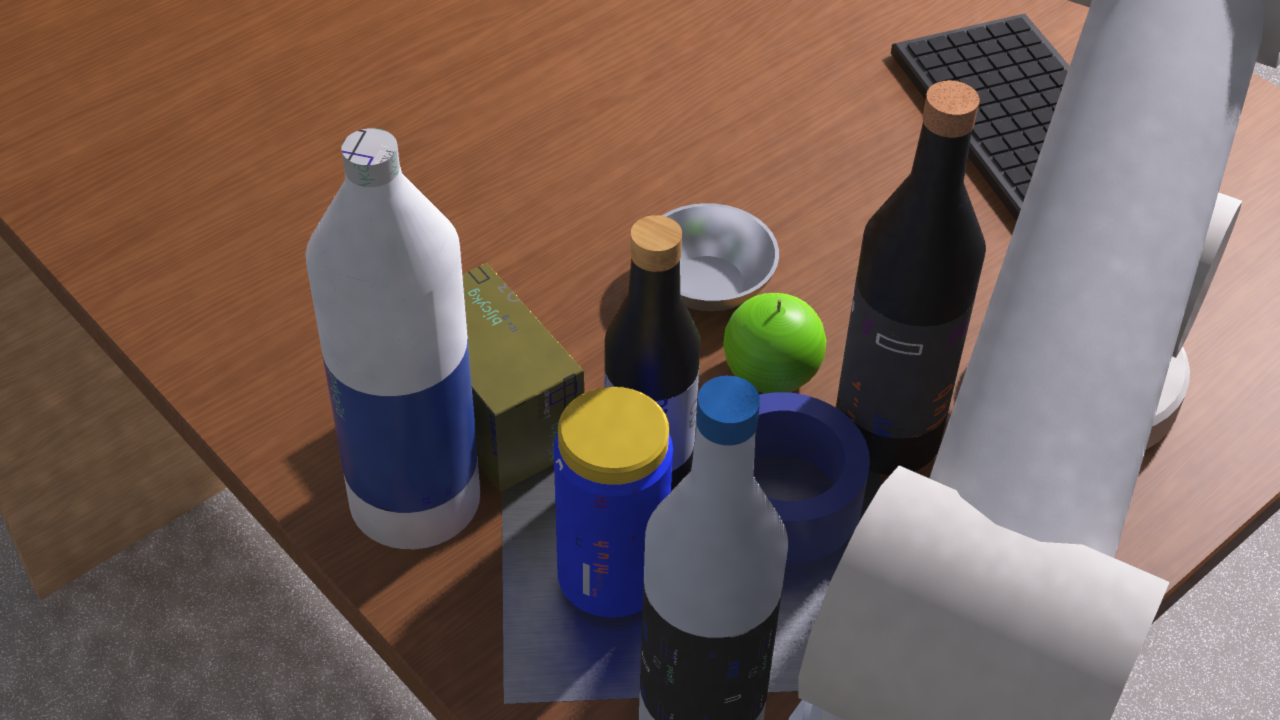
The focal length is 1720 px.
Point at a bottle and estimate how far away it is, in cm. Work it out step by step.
Location: (713, 574)
Edges: (645, 546), (786, 551)
Apparent span = √((786 - 645)² + (551 - 546)²) = 141 px
True span ≈ 7.4 cm
Depth = focal length × true span / apparent span = 1720 × 7.4 / 141 = 90.3 cm
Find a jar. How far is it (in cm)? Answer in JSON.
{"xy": [608, 496], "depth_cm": 100.0}
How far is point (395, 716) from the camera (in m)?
2.109
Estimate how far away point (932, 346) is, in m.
1.086
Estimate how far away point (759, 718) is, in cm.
101.6
